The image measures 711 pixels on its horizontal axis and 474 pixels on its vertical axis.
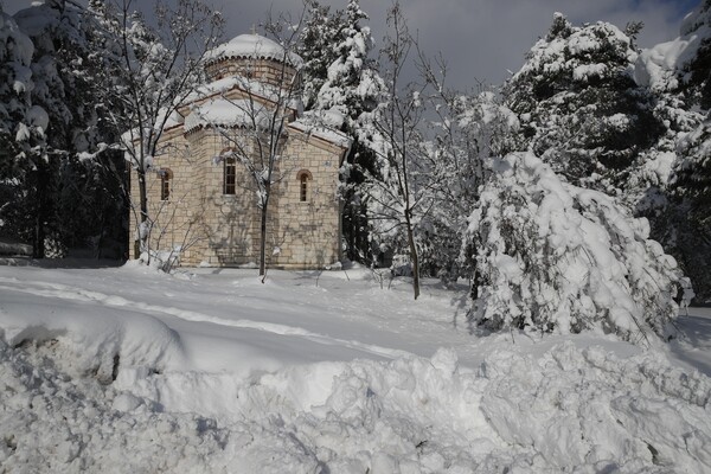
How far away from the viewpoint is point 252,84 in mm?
18375

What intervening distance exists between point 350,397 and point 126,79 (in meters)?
13.6

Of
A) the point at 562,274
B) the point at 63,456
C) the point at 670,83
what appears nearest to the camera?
the point at 63,456

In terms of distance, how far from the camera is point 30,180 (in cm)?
1992

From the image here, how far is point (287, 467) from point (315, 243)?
15.6 metres

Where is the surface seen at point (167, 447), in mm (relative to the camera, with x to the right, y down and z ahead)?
(-1136, 1272, 2730)

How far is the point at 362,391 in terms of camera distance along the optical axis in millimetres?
3395

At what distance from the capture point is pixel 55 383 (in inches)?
119

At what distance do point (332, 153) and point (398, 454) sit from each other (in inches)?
646

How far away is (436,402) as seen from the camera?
12.0ft

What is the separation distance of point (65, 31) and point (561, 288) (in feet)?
61.2

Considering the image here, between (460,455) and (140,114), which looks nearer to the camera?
(460,455)

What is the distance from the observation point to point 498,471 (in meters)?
2.92

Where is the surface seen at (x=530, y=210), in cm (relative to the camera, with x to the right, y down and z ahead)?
(318, -49, 822)

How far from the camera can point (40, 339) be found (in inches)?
128

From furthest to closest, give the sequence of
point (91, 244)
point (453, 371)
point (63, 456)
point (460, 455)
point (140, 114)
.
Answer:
point (91, 244) → point (140, 114) → point (453, 371) → point (460, 455) → point (63, 456)

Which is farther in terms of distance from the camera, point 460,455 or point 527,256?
point 527,256

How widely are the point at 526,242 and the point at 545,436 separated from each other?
17.5 ft

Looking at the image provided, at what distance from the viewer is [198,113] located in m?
16.0

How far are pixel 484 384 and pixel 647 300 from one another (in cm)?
551

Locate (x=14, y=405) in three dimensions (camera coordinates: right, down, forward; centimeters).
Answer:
(-207, 103, 274)

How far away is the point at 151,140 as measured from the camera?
1408 centimetres
